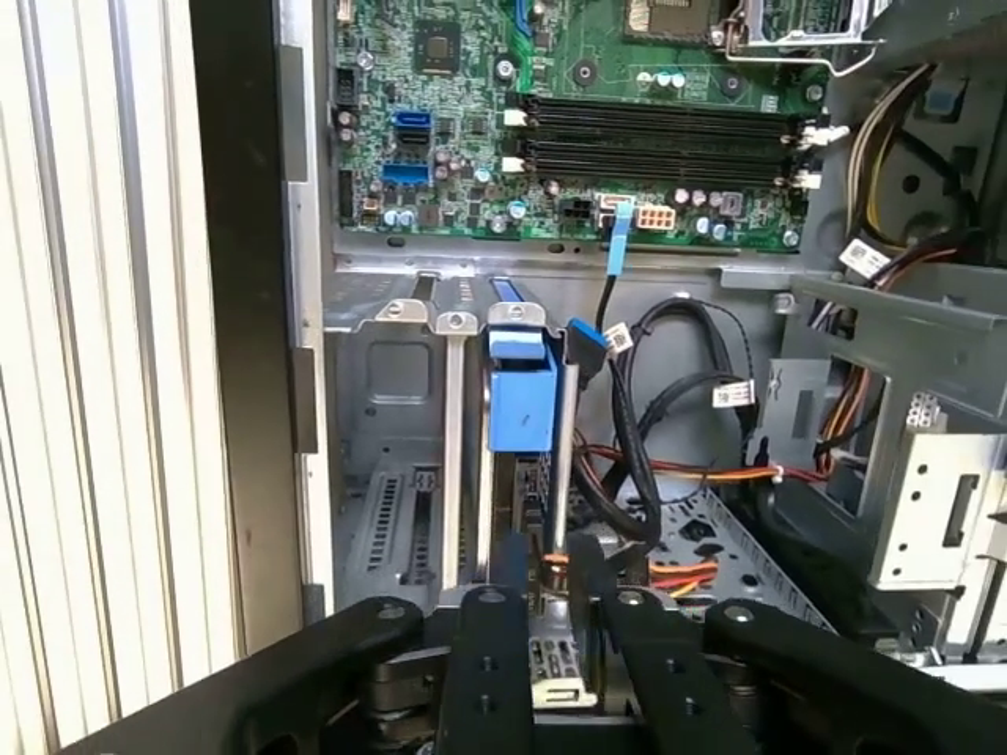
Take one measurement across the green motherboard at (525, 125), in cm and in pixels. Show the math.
Actual size ≈ 23.4 cm
Opposite edges: (334, 125), (804, 125)
Size in pixels = 804 - 334 = 470 px
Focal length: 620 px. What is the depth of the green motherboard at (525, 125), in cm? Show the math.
Distance = focal length * actual size / size in pixels = 620 * 23.4 / 470 = 30.9 cm
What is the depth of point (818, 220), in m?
0.350
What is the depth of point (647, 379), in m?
0.369
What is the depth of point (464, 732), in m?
0.073
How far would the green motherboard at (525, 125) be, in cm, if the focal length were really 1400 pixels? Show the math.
Distance = focal length * actual size / size in pixels = 1400 * 23.4 / 470 = 69.7 cm
